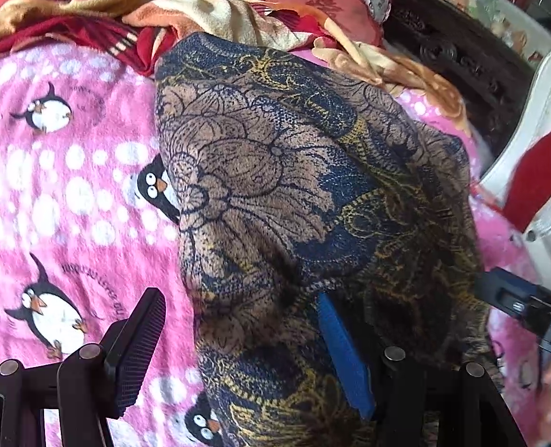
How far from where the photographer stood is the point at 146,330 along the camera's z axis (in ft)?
0.291

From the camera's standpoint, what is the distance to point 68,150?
14.2cm

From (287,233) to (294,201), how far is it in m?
0.017

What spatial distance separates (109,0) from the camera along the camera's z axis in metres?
0.187

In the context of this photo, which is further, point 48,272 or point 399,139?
point 399,139

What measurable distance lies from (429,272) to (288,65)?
0.161 m

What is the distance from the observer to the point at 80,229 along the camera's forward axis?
142mm

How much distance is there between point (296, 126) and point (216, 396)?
140mm

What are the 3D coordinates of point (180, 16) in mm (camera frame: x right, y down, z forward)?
(-79, -188, 209)

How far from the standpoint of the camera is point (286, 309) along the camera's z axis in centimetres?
12.9

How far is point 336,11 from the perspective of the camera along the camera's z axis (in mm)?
640

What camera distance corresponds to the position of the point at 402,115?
0.661 ft

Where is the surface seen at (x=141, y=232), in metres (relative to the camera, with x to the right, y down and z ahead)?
(-0.076, 0.005, 0.156)

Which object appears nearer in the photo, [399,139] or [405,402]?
[405,402]

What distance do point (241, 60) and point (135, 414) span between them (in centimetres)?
22.1

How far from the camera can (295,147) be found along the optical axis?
0.153 m

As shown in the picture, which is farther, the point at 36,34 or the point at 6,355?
the point at 36,34

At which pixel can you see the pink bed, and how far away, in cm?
(5, 199), 12.1 cm
